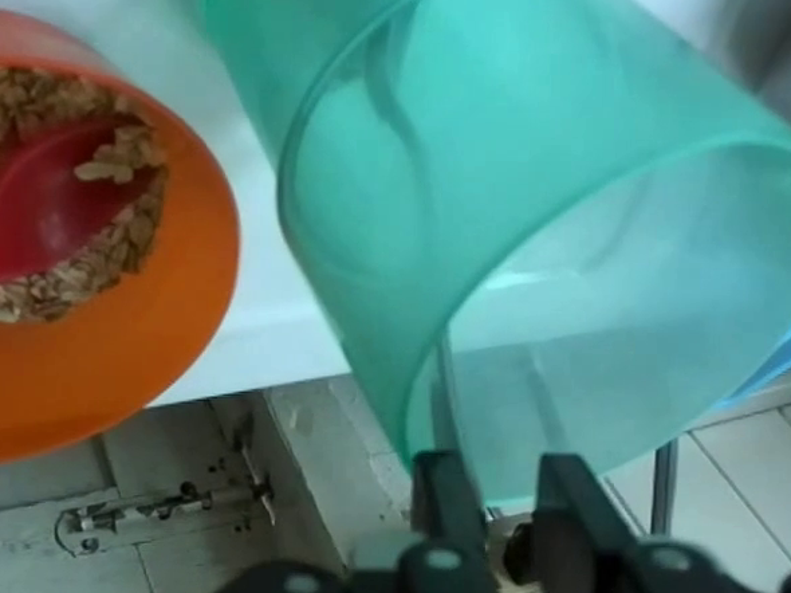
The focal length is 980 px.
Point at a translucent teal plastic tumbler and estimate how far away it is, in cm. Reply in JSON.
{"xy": [527, 173], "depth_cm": 14.4}
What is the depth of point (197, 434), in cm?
61.3
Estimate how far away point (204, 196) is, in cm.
24.4
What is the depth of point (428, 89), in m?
0.163
